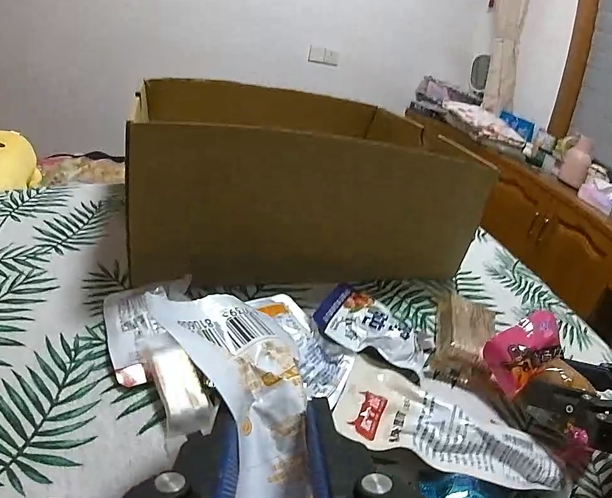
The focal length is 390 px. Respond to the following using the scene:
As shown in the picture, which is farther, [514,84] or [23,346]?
[514,84]

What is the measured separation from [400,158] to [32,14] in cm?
205.5

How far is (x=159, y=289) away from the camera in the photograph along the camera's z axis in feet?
0.79

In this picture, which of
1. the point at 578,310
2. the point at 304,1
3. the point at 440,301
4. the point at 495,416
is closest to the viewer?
the point at 495,416

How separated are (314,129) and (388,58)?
6.321 ft

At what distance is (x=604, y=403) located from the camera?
0.17m

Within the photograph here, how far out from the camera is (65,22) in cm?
140.7

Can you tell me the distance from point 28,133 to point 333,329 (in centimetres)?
210.6

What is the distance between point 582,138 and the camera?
138.3cm

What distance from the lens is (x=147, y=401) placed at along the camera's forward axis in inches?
7.34

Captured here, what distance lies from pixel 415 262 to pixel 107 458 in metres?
0.29

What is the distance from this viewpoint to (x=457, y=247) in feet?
1.18

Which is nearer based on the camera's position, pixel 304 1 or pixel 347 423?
pixel 347 423

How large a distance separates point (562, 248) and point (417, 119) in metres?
1.21

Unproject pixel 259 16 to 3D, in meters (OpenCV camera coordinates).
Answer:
(-0.212, -1.212, 1.750)

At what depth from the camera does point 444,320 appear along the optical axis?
295 mm

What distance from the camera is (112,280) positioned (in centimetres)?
26.8

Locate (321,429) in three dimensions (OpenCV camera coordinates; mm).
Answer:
(5, 49, 98)

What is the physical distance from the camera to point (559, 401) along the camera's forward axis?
0.647 ft

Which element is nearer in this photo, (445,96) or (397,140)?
(397,140)

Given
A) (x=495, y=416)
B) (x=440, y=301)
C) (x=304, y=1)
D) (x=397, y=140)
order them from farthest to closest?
(x=304, y=1) → (x=397, y=140) → (x=440, y=301) → (x=495, y=416)

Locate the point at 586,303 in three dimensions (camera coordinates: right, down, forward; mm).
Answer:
(1049, 157, 1168)

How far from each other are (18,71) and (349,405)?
2154mm
